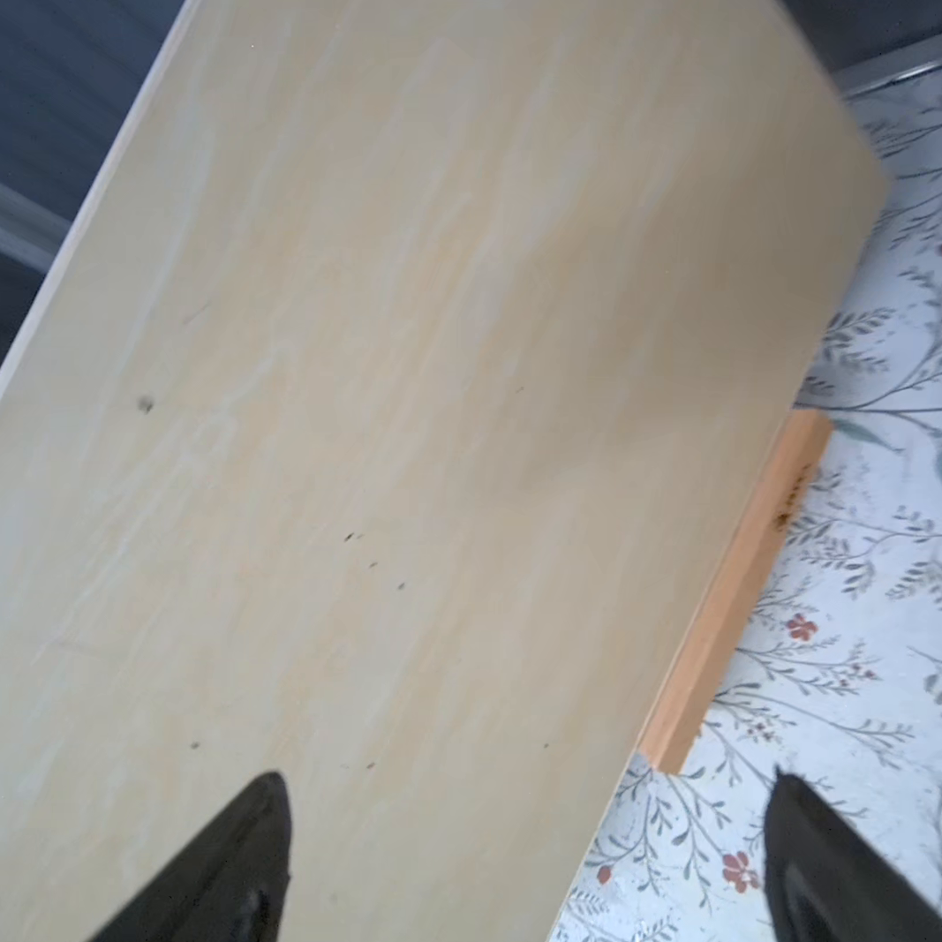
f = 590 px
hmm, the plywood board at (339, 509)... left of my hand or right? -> left
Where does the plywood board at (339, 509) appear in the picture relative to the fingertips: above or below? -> above
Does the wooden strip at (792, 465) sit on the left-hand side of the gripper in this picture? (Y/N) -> N
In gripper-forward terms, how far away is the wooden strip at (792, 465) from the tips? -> 214 millimetres
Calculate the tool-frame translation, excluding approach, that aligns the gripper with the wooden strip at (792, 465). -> right: 131 millimetres, down: 46 millimetres
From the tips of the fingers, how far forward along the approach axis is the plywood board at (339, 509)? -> 122 millimetres
